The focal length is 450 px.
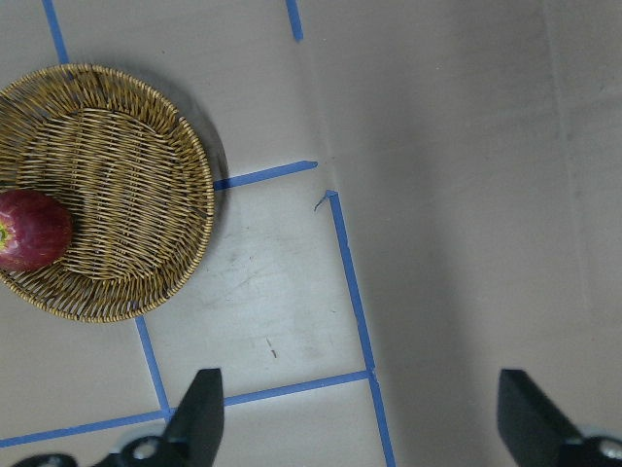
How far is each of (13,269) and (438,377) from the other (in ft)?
1.431

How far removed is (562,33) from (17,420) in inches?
27.87

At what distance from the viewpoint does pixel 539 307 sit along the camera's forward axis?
1.548ft

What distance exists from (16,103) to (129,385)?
1.017 ft

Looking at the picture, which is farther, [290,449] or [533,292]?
[290,449]

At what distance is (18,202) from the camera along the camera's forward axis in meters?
0.405

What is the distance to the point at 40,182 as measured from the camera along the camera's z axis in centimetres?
45.8

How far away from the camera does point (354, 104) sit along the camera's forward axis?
0.448m

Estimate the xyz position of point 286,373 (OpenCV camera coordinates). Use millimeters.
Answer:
(-32, 152, 487)

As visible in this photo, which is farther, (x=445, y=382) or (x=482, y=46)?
(x=445, y=382)

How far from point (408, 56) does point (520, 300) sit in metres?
0.274

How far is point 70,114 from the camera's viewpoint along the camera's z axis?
446 mm

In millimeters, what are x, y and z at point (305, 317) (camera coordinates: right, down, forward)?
(-10, 91, 479)

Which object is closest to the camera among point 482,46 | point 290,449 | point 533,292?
point 482,46

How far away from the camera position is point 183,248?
18.03 inches

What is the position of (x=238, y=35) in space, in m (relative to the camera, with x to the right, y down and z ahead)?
(-0.075, -0.194, 0.442)

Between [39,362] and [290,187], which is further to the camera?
[39,362]

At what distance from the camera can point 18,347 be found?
49.1 centimetres

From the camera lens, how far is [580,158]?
45.1cm

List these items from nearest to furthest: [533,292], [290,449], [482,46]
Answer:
1. [482,46]
2. [533,292]
3. [290,449]

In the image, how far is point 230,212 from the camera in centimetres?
46.5

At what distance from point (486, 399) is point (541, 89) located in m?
0.327

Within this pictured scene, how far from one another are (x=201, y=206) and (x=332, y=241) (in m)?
0.137
